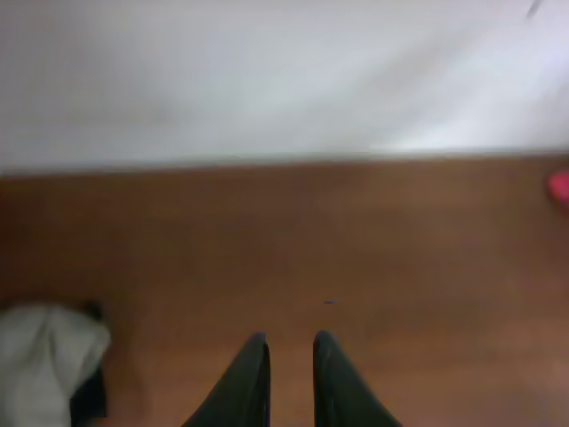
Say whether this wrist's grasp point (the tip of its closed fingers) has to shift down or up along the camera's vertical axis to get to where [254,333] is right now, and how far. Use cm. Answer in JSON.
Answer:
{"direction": "down", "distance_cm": 16.2}

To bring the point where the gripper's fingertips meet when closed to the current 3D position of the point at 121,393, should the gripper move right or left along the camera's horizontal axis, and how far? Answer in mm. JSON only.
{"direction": "left", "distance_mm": 241}

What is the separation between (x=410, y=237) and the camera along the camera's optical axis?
0.751 metres

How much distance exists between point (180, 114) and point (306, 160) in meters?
0.288

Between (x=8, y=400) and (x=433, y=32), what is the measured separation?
2.769 feet

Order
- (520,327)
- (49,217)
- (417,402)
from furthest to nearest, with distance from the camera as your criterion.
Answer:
(49,217)
(520,327)
(417,402)

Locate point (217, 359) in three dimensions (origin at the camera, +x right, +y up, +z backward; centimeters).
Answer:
(-10.3, -22.7, -59.9)

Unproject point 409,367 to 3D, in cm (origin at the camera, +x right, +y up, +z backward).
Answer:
(19.6, -24.0, -59.3)

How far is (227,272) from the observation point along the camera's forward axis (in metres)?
0.699

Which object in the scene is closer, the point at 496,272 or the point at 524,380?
the point at 524,380

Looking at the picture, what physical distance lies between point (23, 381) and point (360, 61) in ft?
2.349

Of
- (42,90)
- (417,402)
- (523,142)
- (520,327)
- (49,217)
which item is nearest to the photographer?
(417,402)

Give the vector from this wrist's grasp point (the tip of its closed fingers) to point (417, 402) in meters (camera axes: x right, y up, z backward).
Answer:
(0.196, -0.246, -0.466)

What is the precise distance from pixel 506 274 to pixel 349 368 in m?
0.751

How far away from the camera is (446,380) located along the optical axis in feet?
1.905

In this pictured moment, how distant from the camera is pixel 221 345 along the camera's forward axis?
0.614 meters

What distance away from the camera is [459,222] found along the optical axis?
77.6cm

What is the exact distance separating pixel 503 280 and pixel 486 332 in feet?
0.384

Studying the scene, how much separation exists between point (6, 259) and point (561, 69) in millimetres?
1111

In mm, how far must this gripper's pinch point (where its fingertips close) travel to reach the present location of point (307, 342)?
552

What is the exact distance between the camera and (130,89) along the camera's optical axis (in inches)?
27.74

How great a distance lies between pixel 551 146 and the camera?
89.3 cm

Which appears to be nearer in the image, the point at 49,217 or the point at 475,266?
the point at 475,266

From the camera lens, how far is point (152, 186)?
82.8 cm

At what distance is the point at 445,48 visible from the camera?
679 millimetres

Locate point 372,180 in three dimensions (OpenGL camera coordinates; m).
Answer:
(0.196, 0.072, -0.846)

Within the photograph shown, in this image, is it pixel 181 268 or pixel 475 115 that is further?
pixel 475 115
